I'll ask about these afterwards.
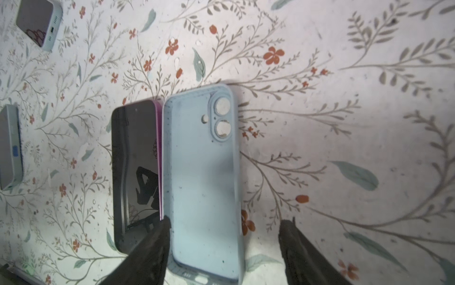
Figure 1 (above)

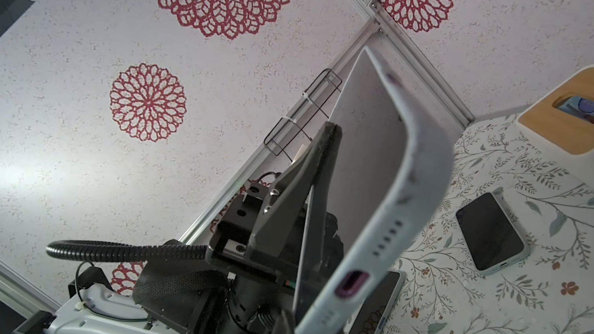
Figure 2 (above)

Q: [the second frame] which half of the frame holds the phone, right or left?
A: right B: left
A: A: right
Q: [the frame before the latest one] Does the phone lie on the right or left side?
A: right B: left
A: B: left
